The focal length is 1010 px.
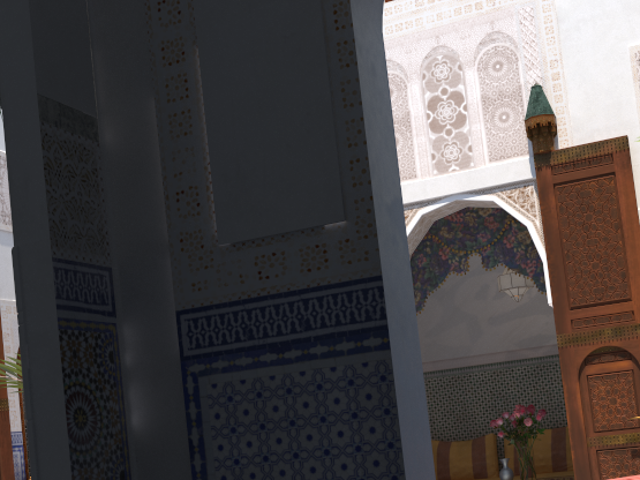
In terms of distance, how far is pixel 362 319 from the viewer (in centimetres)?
176

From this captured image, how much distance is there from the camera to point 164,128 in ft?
6.49

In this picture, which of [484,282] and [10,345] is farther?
[484,282]

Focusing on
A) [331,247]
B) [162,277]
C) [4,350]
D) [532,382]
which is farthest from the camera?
[532,382]

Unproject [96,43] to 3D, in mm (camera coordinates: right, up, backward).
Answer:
(-443, 386, -2085)

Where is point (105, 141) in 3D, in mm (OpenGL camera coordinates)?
(-422, 191, -2046)

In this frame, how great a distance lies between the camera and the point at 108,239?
2.00 m

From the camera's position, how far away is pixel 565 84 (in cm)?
639

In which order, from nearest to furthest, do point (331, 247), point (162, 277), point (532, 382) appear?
point (331, 247) < point (162, 277) < point (532, 382)

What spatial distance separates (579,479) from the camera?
234 inches

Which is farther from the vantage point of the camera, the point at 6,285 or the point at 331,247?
the point at 6,285

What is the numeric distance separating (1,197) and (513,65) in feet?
11.4

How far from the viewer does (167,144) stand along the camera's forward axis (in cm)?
197

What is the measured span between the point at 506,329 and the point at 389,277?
7.22 metres

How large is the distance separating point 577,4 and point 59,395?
215 inches

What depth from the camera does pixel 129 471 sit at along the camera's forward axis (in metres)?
1.91

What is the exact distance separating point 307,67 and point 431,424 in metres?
7.27

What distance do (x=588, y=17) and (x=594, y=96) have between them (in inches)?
19.4

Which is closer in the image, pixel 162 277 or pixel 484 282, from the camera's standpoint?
pixel 162 277

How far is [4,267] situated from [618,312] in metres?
3.95

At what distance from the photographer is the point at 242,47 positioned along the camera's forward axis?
1.92m

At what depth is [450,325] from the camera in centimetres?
885

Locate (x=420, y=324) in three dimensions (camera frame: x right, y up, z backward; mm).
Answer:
(896, -758, -8971)
